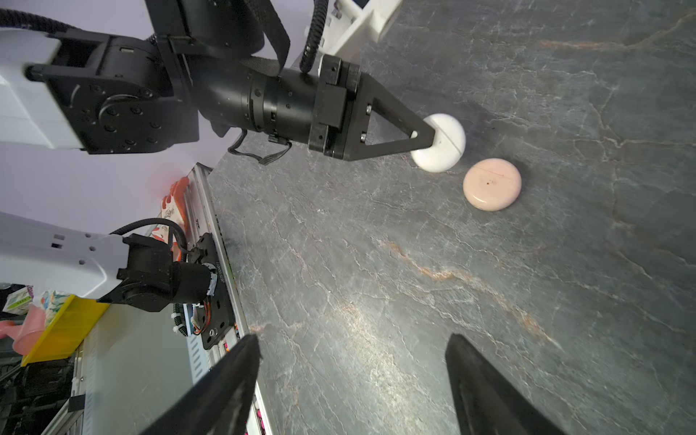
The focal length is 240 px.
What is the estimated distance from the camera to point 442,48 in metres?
0.331

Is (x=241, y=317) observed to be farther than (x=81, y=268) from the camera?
Yes

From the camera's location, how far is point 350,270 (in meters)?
0.307

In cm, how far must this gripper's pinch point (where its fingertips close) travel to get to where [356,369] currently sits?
20.6

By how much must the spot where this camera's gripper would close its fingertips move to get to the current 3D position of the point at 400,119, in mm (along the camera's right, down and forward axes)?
(42, -123, 111)

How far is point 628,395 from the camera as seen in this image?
0.166 meters

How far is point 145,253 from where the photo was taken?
1.187 ft

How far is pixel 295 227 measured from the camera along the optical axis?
379 mm

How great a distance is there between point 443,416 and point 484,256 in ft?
0.454

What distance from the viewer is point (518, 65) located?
0.271 m

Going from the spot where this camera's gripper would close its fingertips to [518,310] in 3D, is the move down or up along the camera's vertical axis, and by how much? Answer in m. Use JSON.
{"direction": "down", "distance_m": 0.029}

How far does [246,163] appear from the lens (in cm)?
50.7

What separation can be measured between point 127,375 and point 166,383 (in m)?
0.155

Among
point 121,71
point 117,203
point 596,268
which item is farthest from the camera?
point 117,203

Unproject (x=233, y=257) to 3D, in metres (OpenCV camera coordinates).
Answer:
(-0.210, 0.077, 0.438)

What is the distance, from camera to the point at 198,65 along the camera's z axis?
167mm

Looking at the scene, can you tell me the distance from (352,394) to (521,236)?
8.95 inches

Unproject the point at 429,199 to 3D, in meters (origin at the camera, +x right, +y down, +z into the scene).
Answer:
(0.091, -0.012, 0.280)

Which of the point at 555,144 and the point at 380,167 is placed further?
the point at 380,167

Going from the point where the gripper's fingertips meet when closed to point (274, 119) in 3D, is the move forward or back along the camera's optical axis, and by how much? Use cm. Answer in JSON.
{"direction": "forward", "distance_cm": 9.4}

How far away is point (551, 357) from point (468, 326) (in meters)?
0.060

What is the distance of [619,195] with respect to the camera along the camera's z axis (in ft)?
0.647

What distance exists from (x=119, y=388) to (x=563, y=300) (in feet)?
2.502

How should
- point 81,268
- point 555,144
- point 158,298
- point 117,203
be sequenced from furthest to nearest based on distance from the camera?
point 117,203, point 158,298, point 81,268, point 555,144

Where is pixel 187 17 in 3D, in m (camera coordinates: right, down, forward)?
(-0.097, -0.107, 0.144)

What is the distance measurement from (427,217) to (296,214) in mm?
205

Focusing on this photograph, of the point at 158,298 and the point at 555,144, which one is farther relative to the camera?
the point at 158,298
